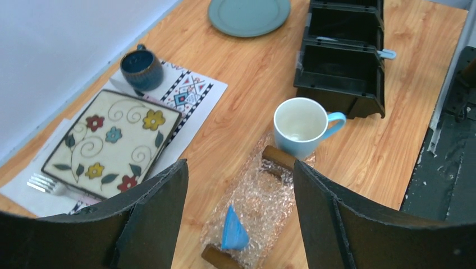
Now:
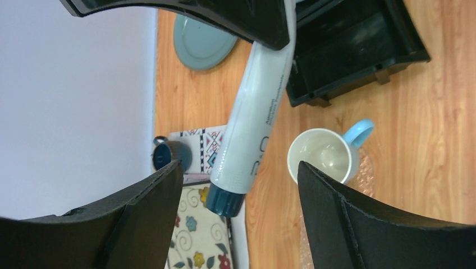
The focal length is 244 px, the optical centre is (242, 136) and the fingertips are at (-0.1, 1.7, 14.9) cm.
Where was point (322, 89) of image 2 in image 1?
[322, 86]
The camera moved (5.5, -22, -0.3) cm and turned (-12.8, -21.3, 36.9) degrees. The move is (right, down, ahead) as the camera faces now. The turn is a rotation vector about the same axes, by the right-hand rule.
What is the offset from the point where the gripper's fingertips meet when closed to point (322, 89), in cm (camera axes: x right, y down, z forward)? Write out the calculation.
Same point in image 1: (322, 86)
Lens distortion: small
With the camera's turn undone = (322, 86) rotated by (12.8, 21.3, -36.9) degrees = (364, -74)
Disparity in y = -74 − 89 = -163 px
Pixels from centre = -74 − 136 = -210 px
Depth = (focal length × move down − pixels from centre × move ahead) ÷ disparity = (244 × (-22) − (-210) × (-0.3)) ÷ (-163) = (-5368 − 63) ÷ (-163) = -5431 ÷ (-163) = 33.3 cm
Right of the camera = (x − centre x) × depth ÷ focal length = (322 − 242) × 33.3 ÷ 244 = 10.9 cm
Down from the camera = (y − centre y) × depth ÷ focal length = (89 − 136) × 33.3 ÷ 244 = -6.4 cm
Offset = (right, down, depth) − fingertips = (10.9, -6.4, 33.3) − (-0.1, 1.7, 14.9) = (11.0, -8.1, 18.4) cm
Between the fingers? no
